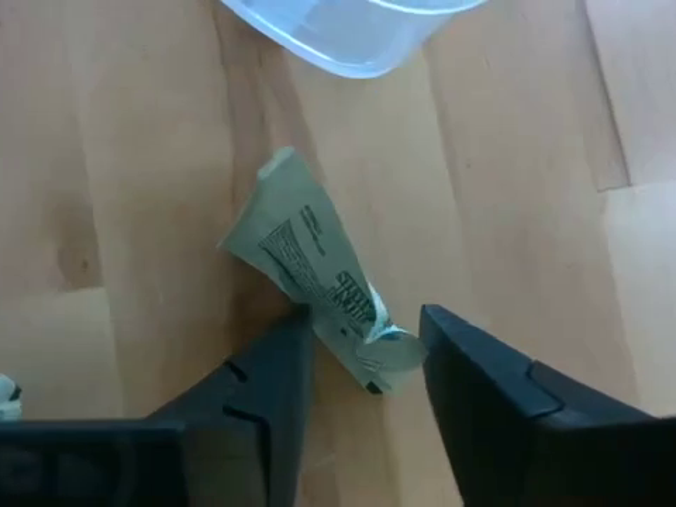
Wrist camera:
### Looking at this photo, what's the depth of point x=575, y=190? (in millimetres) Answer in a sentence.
Seen from the camera, point x=575, y=190 lies at a depth of 127 mm.

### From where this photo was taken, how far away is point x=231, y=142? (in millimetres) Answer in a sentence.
The distance between the lens and point x=231, y=142 is 108 mm.

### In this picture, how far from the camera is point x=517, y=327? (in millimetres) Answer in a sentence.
The depth of point x=517, y=327 is 119 mm.

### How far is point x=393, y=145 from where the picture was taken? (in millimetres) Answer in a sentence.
The image puts point x=393, y=145 at a depth of 117 mm.

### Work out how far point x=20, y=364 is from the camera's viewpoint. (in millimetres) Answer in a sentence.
Point x=20, y=364 has a depth from the camera of 94 mm.

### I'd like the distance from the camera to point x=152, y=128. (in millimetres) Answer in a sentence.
Relative to the camera, point x=152, y=128 sits at a depth of 104 mm.

